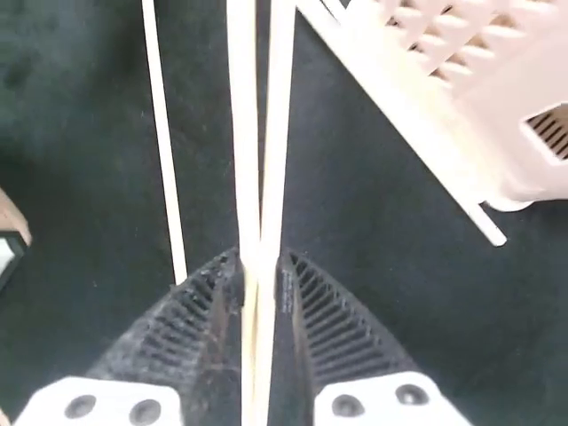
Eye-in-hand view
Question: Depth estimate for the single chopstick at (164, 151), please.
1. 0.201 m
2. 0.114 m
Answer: 1. 0.201 m

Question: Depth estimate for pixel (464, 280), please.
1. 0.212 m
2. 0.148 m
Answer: 1. 0.212 m

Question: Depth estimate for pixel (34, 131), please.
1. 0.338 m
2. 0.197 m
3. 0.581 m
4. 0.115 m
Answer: 2. 0.197 m

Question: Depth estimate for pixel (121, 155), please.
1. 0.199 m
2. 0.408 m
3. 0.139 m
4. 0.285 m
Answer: 1. 0.199 m

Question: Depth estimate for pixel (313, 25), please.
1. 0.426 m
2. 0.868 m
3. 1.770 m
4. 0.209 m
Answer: 4. 0.209 m

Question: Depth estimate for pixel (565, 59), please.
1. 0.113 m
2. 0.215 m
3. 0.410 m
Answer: 1. 0.113 m

